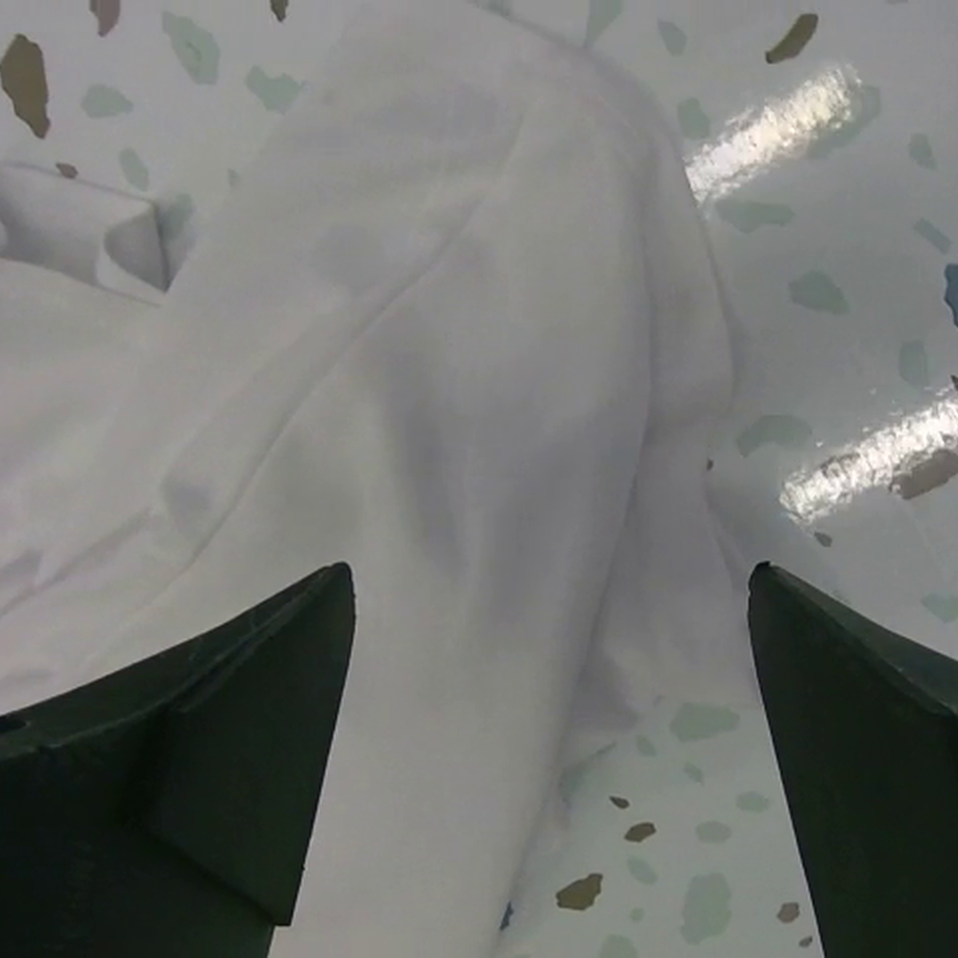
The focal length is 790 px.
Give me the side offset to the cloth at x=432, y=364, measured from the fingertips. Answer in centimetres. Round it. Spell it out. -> left: three centimetres
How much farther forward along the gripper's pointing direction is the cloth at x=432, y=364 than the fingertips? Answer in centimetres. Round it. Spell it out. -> eight centimetres
